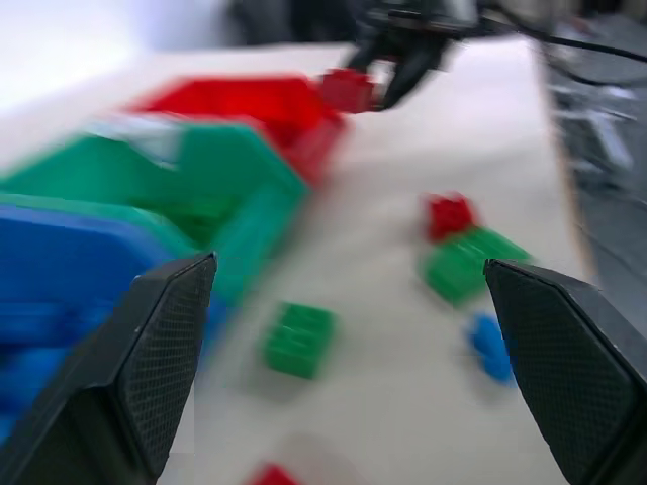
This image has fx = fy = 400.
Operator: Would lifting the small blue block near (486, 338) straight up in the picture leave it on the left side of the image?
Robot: No.
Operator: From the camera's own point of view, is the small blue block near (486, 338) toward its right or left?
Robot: Right.
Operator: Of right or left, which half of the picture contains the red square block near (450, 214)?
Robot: Right.
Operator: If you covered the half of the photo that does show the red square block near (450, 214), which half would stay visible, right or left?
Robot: Left.
